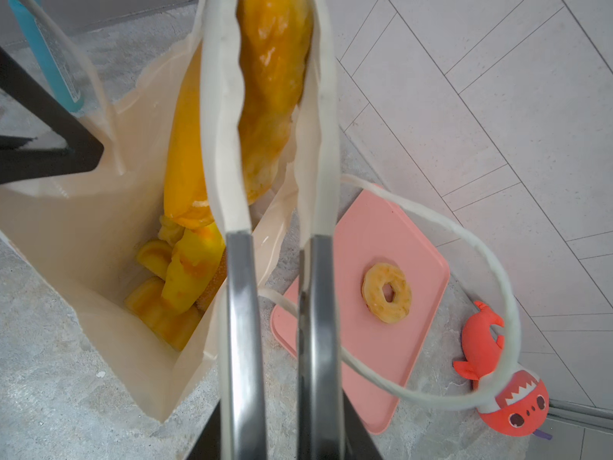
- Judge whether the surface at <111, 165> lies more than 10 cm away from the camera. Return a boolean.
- True
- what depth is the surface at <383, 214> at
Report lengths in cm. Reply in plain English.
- The depth of the surface at <383, 214> is 57.4 cm.
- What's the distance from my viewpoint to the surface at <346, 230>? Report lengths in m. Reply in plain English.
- In this image, the depth of the surface at <346, 230> is roughly 0.516 m.
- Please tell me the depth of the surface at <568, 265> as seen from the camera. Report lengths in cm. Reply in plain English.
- From the viewpoint of this photo, the surface at <568, 265> is 49.5 cm away.
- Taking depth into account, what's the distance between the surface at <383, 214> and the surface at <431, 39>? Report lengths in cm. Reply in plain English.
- From the surface at <383, 214> to the surface at <431, 39> it is 28.1 cm.
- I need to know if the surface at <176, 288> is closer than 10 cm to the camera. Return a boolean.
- False
